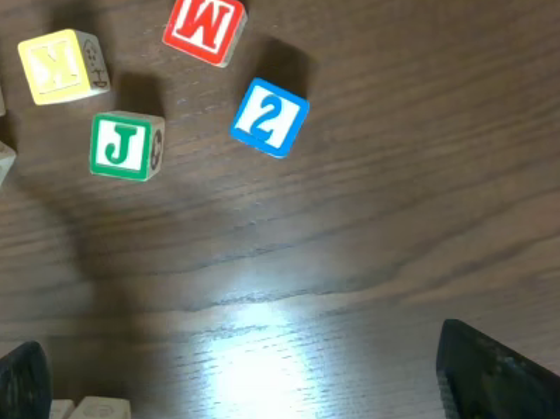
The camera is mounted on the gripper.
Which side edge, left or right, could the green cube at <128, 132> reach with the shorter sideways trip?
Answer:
left
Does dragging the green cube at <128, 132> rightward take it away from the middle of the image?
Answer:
no
